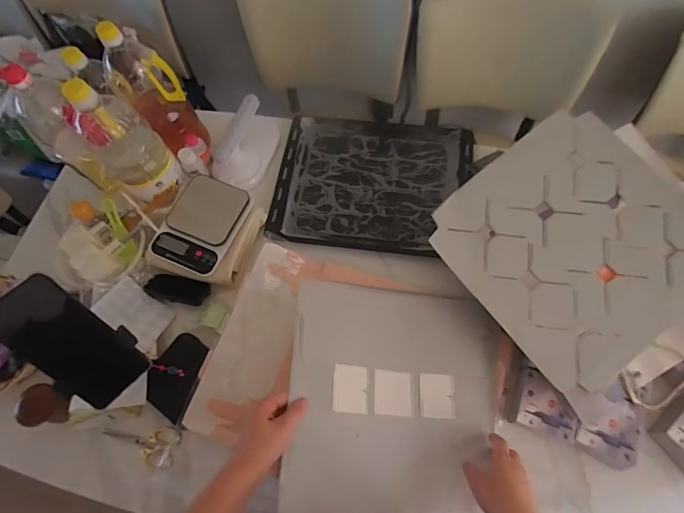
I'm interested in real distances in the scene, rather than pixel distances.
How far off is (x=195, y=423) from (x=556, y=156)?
0.72 metres

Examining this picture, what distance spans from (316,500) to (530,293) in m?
0.41

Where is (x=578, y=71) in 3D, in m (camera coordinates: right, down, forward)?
(0.578, -0.450, 0.937)

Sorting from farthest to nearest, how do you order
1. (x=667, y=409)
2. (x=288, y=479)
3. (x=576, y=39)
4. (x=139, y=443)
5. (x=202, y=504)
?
(x=576, y=39) → (x=139, y=443) → (x=667, y=409) → (x=288, y=479) → (x=202, y=504)

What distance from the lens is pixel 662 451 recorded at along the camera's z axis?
56.3 centimetres

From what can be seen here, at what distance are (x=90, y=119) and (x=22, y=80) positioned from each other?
3.71 inches

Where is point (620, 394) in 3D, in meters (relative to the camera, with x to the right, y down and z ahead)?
(0.394, 0.195, 0.541)

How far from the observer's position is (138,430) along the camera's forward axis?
2.180 feet

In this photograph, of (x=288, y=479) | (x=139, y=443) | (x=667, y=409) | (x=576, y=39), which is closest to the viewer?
(x=288, y=479)

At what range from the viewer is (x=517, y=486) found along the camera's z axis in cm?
47.2

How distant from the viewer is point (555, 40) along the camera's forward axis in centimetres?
90.8

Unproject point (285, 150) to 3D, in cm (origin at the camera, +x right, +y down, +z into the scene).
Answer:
(-11.4, -21.8, 82.6)

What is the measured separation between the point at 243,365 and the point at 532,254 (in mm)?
496

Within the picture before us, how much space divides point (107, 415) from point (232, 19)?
121.4cm

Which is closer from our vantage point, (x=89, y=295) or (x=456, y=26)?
(x=89, y=295)

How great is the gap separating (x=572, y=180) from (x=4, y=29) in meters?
1.45

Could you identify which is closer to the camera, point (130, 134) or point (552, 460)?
point (552, 460)

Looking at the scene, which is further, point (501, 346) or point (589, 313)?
point (501, 346)

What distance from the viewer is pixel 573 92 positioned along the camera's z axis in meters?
0.98

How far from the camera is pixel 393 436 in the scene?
0.56 metres

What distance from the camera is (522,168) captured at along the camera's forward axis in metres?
0.63

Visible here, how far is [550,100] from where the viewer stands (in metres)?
1.02

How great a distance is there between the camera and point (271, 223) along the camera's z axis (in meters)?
0.77
